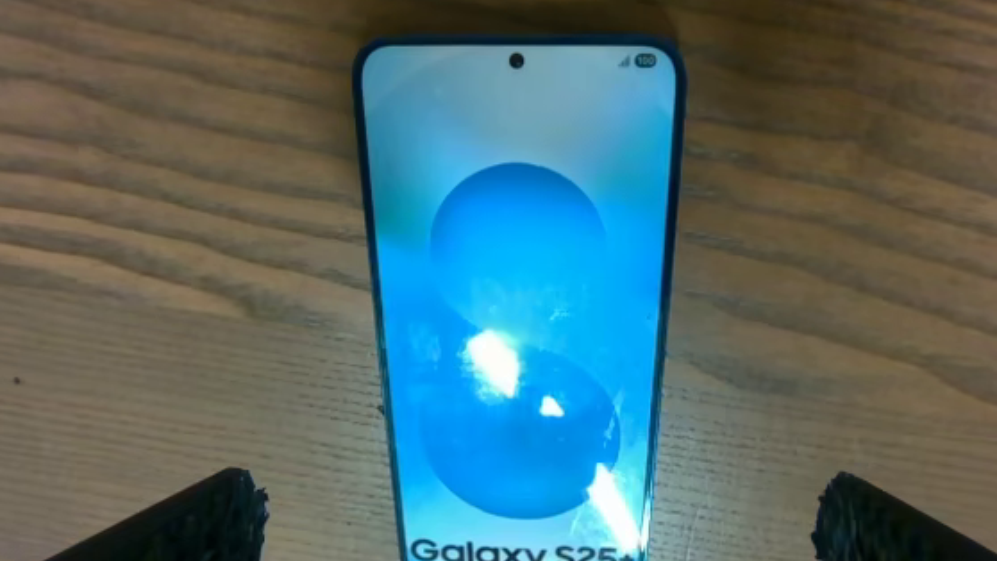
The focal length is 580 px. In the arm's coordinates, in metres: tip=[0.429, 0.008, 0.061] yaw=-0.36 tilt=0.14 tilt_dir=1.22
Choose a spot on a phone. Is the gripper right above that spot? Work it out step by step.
Phone: pixel (522, 129)
Spot straight below the gripper: (541, 356)
Gap right in the picture ~ -0.004 m
Gap up in the picture ~ 0.057 m
Picture right, in the arm's axes = (cos(yaw), sin(yaw)) = (cos(-0.36), sin(-0.36)) = (0.936, -0.352)
Picture up, in the arm's axes = (-sin(yaw), cos(yaw)) = (0.352, 0.936)
Move = gap right * picture right + gap up * picture up = -0.004 * (0.936, -0.352) + 0.057 * (0.352, 0.936) = (0.016, 0.055) m
New position = tip + move = (0.429, 0.008) + (0.016, 0.055) = (0.445, 0.063) m
Distance to move = sqrt(0.016**2 + 0.055**2) = 0.057 m
Lined up (within 0.02 m)? 0.057 >= 0.02, so no
